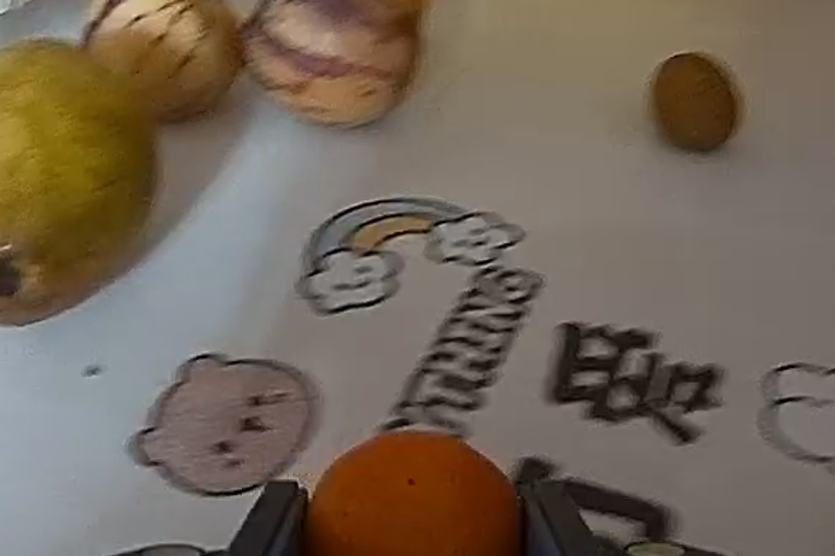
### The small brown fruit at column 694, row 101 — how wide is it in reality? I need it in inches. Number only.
1.1

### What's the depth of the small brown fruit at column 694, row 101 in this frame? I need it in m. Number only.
0.295

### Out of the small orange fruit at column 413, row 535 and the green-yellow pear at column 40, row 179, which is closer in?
small orange fruit

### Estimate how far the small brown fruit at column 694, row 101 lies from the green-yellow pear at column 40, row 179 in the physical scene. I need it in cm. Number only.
18.5

